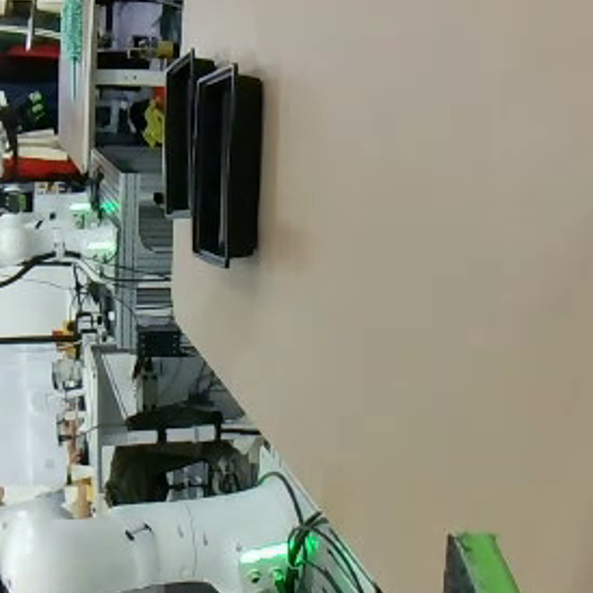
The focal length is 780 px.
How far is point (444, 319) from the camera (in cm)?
42.5
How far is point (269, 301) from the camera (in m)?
0.70
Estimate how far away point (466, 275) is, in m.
0.40
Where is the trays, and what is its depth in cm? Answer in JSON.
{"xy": [228, 165], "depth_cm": 71.3}
